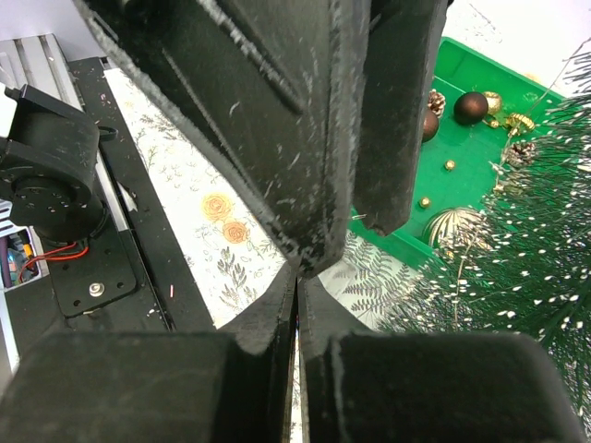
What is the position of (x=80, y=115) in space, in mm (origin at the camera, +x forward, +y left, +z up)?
(296, 181, 91)

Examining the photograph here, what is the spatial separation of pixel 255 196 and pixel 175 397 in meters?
0.06

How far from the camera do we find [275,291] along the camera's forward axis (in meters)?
0.11

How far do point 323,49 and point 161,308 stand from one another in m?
0.35

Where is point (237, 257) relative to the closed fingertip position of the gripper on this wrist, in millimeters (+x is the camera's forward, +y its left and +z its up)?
(248, 66, -15)

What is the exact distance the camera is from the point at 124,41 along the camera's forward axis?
3.00 inches

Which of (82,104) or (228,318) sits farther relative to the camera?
(82,104)

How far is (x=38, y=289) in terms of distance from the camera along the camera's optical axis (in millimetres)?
346

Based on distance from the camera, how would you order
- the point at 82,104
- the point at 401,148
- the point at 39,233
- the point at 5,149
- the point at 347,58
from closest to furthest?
the point at 347,58
the point at 401,148
the point at 5,149
the point at 39,233
the point at 82,104

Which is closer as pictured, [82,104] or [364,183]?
[364,183]

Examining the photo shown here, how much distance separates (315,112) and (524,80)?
605 mm

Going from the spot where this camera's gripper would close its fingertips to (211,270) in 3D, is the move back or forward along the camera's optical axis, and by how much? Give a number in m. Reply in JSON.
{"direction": "forward", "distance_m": 0.236}

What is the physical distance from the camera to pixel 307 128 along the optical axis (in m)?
0.07

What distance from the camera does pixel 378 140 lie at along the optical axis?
0.12 m

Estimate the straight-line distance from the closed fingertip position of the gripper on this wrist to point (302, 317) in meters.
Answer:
0.06

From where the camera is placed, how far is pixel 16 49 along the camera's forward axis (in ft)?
1.59

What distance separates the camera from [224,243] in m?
0.40

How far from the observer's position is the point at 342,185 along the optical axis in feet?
0.24

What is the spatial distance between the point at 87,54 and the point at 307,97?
61.9 cm

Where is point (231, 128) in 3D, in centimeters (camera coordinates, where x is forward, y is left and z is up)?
(8.0, 1.5, 2.1)

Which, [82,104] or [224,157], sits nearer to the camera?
[224,157]

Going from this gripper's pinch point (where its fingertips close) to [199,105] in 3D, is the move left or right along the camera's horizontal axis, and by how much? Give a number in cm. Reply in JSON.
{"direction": "left", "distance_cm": 2.1}

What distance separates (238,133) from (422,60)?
0.06 meters

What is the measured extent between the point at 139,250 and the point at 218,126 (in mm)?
348

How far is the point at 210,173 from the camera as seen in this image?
44.1 centimetres

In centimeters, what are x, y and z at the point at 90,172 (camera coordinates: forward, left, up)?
(28.9, 16.8, 4.3)

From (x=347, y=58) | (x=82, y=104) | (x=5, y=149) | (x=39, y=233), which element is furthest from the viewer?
(x=82, y=104)
